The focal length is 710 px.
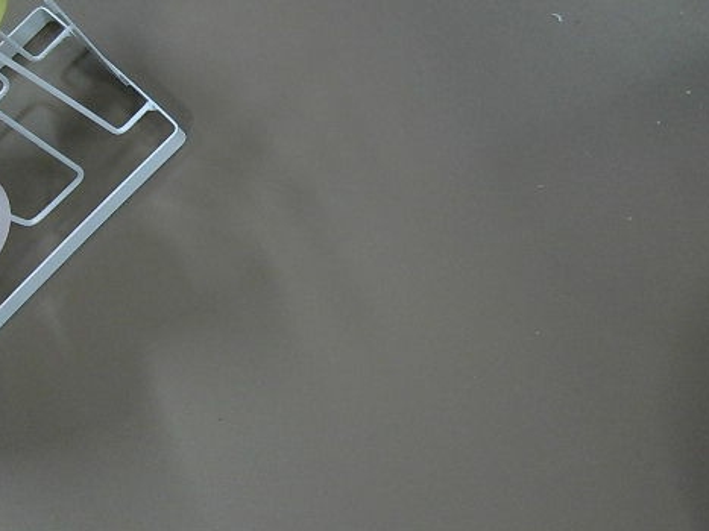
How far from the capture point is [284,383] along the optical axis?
0.377m

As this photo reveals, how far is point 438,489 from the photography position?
0.357 meters

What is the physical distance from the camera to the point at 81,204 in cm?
41.2

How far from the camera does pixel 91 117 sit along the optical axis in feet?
1.262

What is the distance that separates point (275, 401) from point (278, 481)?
4.0cm

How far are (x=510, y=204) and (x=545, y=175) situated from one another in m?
0.025

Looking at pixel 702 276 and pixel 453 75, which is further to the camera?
pixel 453 75

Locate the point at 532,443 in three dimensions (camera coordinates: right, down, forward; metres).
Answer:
(0.089, 0.089, 0.357)

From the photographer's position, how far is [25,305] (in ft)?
1.322

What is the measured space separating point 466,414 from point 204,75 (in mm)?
250

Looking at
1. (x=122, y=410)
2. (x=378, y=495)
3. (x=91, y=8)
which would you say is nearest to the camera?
(x=378, y=495)

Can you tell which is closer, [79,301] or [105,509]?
[105,509]

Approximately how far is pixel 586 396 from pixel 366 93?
0.206 m

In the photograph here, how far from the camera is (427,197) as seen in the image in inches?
15.42

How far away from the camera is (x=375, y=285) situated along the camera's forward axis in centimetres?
38.4

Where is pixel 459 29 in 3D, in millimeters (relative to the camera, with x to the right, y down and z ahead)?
(62, -140, 413)

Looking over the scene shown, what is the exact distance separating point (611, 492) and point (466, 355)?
9.4 centimetres

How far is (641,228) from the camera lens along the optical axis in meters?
0.375

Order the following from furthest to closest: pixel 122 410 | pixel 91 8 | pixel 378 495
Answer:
1. pixel 91 8
2. pixel 122 410
3. pixel 378 495

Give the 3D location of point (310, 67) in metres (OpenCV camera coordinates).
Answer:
(-0.026, -0.119, 0.418)

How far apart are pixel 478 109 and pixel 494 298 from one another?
0.109 m

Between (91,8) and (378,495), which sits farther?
(91,8)

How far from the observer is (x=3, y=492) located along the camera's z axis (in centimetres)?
38.0
